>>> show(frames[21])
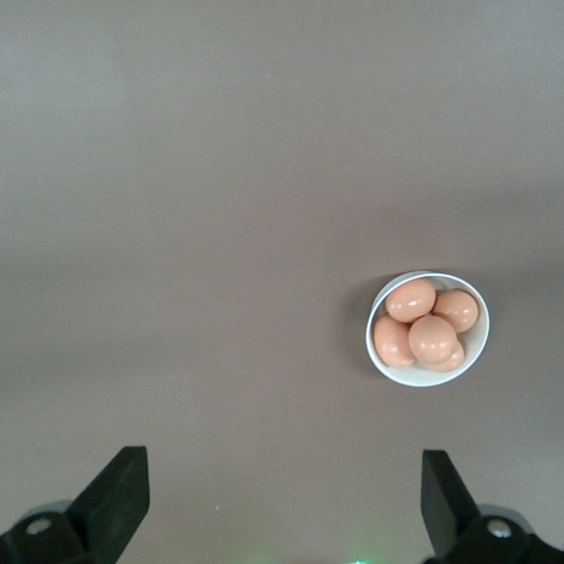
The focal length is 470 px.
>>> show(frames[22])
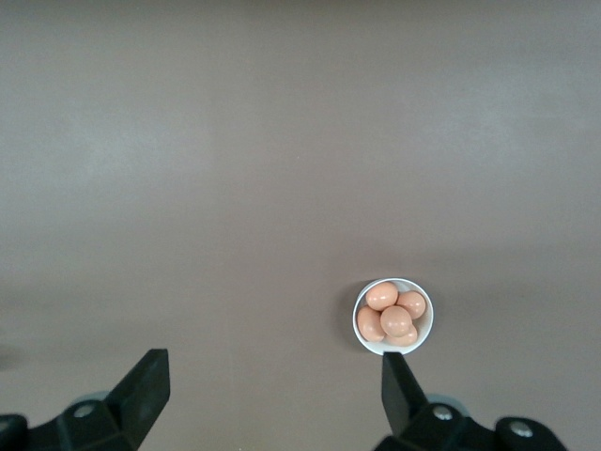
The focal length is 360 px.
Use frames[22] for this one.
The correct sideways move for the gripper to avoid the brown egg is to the left.
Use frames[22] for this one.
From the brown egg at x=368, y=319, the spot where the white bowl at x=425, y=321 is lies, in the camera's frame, 3.4 in to the right, 0.3 in down and 0.5 in forward.
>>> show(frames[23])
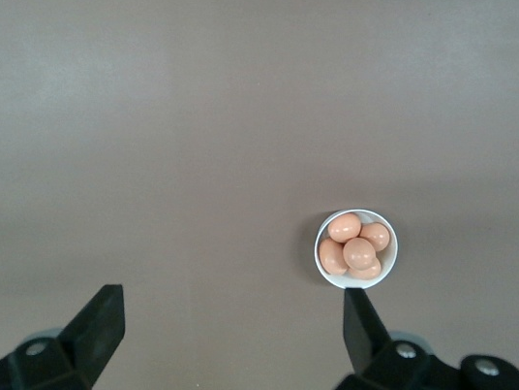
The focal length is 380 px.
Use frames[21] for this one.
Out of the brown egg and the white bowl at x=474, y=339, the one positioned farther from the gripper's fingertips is the white bowl.
